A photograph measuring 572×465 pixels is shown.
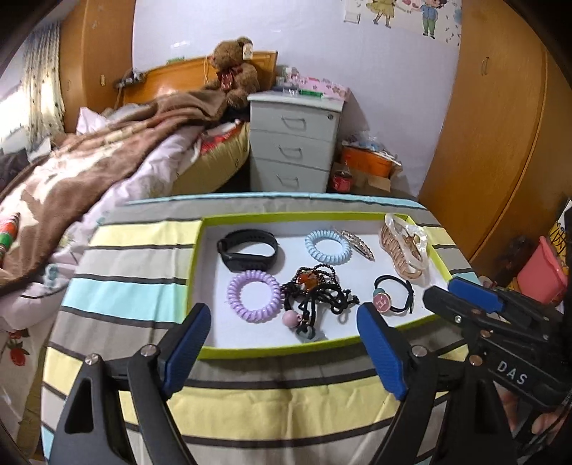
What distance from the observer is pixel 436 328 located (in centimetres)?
19.0

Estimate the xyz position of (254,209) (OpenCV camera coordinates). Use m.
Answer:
(-0.040, -0.052, 0.307)

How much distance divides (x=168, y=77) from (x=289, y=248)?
1.773 metres

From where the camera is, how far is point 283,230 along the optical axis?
0.872 feet

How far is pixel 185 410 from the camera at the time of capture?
125 millimetres

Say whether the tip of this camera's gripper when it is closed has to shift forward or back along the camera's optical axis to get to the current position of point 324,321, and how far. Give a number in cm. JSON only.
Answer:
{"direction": "forward", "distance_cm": 6.3}

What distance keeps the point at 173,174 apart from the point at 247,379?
0.619 m

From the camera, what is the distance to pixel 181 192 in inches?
26.15

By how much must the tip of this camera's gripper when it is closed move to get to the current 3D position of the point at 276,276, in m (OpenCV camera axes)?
(-0.007, -0.003, 0.096)

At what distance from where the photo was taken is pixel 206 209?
0.300 metres

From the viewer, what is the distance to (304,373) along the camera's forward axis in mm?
160

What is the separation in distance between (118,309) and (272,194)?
268mm

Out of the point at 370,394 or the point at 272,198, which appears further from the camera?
the point at 272,198

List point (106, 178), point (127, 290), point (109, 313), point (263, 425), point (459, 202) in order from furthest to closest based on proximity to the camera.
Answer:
point (459, 202) → point (106, 178) → point (127, 290) → point (109, 313) → point (263, 425)

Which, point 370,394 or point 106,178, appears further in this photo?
point 106,178

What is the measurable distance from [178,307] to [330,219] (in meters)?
0.200

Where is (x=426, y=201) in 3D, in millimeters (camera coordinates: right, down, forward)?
(875, -274, 1112)

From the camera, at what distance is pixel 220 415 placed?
0.417 ft

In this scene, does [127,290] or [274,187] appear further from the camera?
[274,187]

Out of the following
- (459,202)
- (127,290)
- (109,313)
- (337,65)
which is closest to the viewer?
(109,313)

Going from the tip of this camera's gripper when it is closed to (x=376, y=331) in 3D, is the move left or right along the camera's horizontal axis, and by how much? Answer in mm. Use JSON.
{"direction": "right", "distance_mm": 42}

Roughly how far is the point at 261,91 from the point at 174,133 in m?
0.603

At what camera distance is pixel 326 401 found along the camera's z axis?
0.143 m

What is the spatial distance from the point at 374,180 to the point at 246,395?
1.173 m

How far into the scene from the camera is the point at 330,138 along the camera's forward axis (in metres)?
0.832

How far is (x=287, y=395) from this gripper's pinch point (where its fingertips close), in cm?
8.5

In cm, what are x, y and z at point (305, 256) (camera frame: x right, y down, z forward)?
(2.5, 1.2, 24.9)
